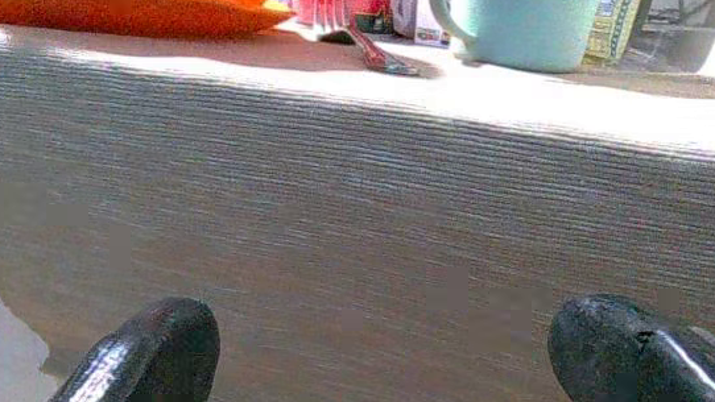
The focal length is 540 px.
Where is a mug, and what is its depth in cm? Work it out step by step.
Position in the image: (513, 19)
Opposite edges: (439, 22), (592, 22)
Size in pixels = 592 - 439 = 153 px
True size ≈ 8.3 cm
Distance from the camera = focal length · true size / size in pixels = 540 · 8.3 / 153 = 29.3 cm
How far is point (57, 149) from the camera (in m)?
0.188
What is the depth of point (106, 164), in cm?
18.4
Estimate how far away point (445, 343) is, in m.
0.173
